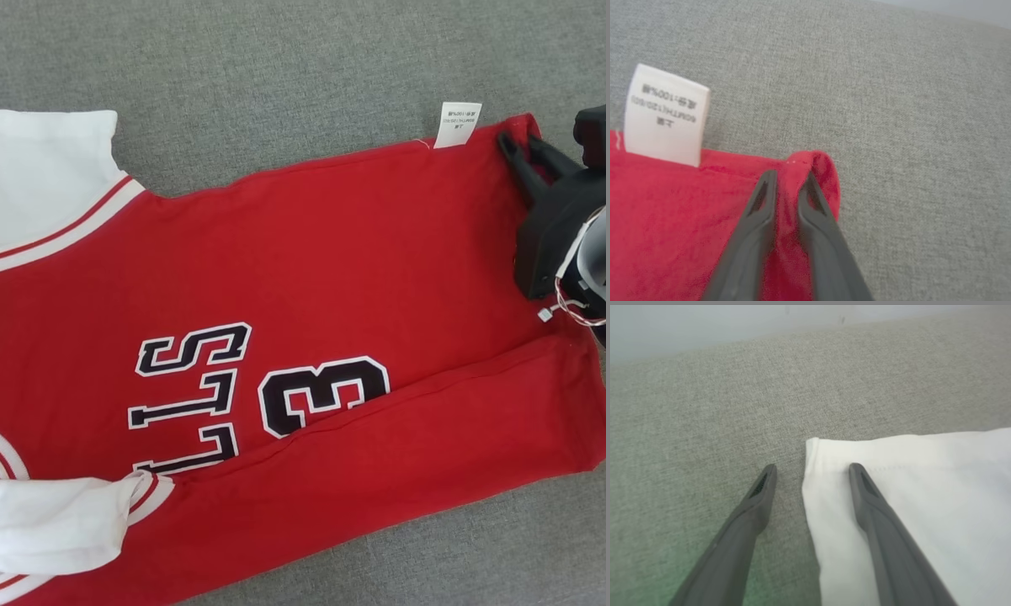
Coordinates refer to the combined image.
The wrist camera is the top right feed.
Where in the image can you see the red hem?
[822,172]

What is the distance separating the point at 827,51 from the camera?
0.17 meters

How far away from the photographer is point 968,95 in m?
0.16

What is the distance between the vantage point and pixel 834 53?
17.5 cm

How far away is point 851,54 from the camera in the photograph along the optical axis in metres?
0.17
